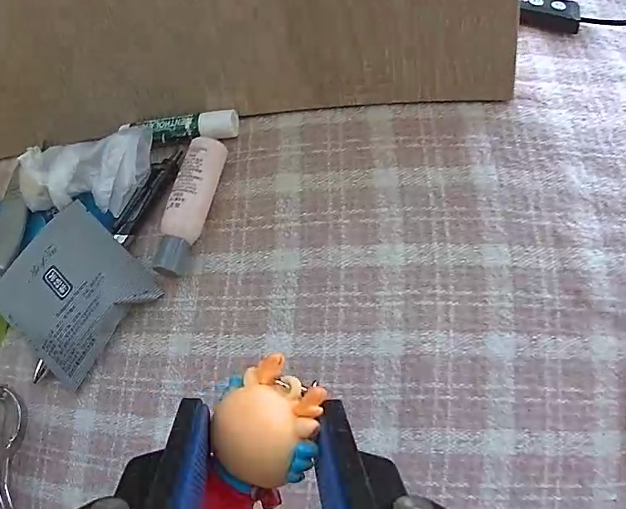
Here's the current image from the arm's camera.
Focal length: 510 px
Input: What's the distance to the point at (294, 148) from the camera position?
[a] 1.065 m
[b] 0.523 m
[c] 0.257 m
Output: [c]
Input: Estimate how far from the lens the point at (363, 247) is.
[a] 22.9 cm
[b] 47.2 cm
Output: [a]
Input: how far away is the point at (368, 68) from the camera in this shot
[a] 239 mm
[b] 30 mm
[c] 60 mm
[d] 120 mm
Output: [a]
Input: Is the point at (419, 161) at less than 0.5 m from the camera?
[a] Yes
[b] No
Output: [a]
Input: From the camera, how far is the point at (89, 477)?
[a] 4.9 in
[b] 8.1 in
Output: [b]
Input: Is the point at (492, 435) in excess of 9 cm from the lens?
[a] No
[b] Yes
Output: [b]
